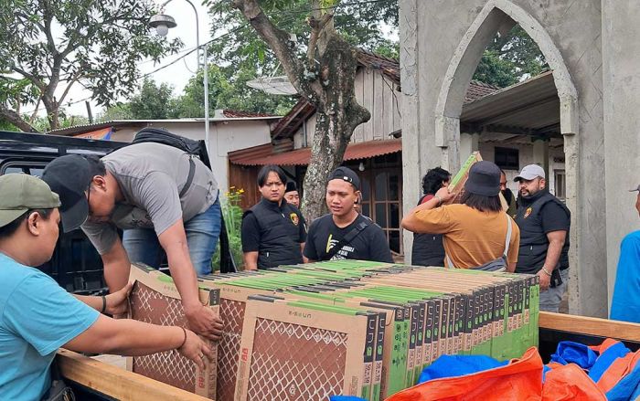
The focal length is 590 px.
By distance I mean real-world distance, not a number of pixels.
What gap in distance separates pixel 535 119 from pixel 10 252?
933 cm

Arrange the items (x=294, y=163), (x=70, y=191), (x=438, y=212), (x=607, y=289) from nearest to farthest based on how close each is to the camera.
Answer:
(x=70, y=191)
(x=438, y=212)
(x=607, y=289)
(x=294, y=163)

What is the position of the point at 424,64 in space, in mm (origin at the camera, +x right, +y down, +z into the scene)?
(1133, -1474, 6367)

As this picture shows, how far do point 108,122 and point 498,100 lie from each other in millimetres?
9710

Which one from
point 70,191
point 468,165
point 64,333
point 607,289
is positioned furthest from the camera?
point 607,289

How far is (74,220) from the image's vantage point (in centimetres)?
220

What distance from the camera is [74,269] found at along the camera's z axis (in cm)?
391

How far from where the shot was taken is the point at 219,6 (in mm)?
9914

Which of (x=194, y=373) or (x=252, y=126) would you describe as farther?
(x=252, y=126)

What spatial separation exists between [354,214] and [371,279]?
4.73ft

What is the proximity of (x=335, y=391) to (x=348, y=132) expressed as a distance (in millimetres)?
6965

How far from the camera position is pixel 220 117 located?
1564cm

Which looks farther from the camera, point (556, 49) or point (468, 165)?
point (556, 49)

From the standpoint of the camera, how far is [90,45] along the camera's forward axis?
12.4 meters

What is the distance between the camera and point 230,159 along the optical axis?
587 inches

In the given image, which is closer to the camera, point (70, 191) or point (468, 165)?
point (70, 191)

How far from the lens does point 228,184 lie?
15164 millimetres

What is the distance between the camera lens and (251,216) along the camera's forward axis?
14.9 ft

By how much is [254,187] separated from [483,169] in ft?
41.1

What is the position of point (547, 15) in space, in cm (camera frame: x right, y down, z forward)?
(207, -169, 537)

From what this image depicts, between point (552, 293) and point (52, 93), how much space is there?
11.2 metres

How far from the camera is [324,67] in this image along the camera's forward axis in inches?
321

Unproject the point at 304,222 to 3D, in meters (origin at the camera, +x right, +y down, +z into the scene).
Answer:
(-0.14, 0.19, 4.97)
